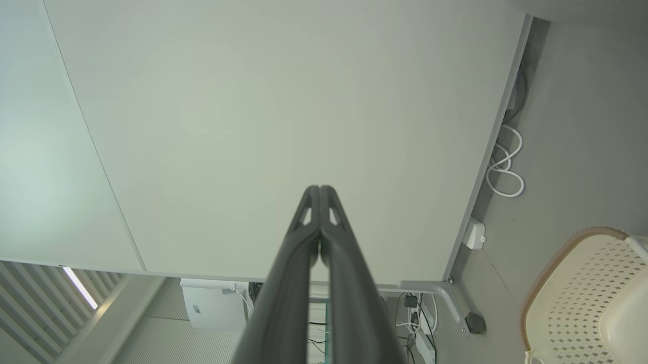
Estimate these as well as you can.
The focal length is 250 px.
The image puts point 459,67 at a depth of 0.598 meters.
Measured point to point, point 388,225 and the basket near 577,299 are 0.484 meters apart.
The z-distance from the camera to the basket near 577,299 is 0.413 meters.
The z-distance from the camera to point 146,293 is 2.621 meters.
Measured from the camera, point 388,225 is 0.833 meters away.
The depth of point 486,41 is 0.569 meters.
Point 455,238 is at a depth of 0.852 meters.
